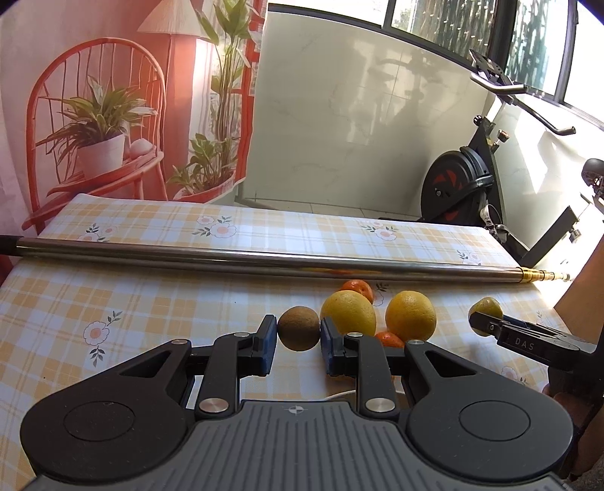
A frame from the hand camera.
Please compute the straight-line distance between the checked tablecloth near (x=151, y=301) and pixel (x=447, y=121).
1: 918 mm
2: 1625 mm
2: 1625 mm
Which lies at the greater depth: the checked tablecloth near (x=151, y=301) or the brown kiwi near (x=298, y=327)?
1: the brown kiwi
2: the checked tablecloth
2: the checked tablecloth
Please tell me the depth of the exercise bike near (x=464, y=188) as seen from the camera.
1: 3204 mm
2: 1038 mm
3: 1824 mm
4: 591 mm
2: 1038 mm
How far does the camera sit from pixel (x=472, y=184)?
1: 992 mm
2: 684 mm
1: 992 mm
